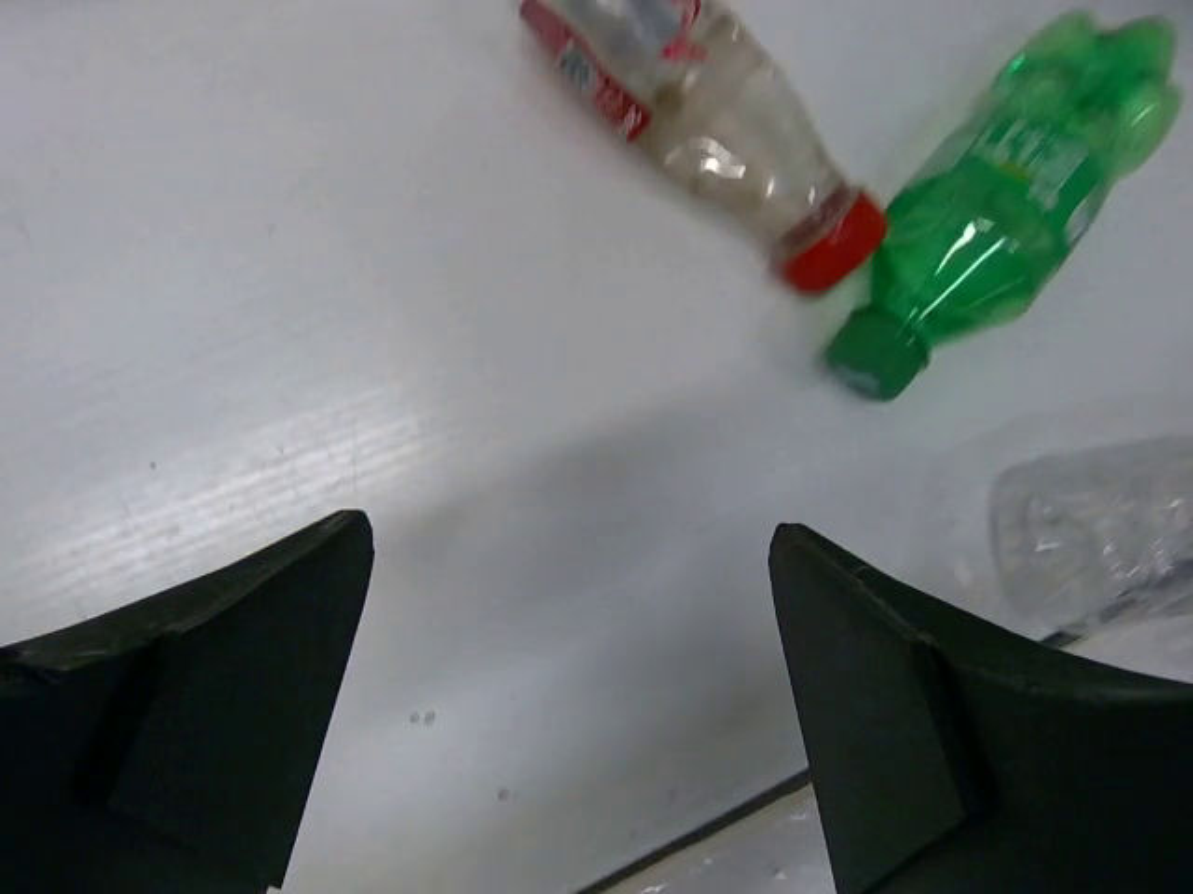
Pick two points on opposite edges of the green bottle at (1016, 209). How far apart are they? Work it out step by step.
Actual span ≈ 5.8 cm
Opposite edges: (940, 148), (1068, 251)
Span in pixels = √((1068 - 940)² + (251 - 148)²) = 164 px
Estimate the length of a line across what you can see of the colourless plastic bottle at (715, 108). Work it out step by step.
Actual span ≈ 4.8 cm
Opposite edges: (658, 166), (767, 57)
Span in pixels = √((767 - 658)² + (166 - 57)²) = 154 px
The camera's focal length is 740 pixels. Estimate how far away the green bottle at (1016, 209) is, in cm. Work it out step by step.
Distance from the camera = focal length · actual span / span in pixels = 740 · 5.8 / 164 = 26.2 cm
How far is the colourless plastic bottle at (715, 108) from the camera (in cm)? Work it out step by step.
Distance from the camera = focal length · actual span / span in pixels = 740 · 4.8 / 154 = 23.1 cm
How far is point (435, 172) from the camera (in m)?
0.261
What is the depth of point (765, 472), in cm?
27.8
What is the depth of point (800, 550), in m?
0.126
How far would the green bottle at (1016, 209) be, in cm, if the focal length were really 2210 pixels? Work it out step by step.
Distance from the camera = focal length · actual span / span in pixels = 2210 · 5.8 / 164 = 78.2 cm
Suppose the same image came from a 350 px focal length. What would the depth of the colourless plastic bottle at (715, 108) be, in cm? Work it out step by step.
Distance from the camera = focal length · actual span / span in pixels = 350 · 4.8 / 154 = 10.9 cm
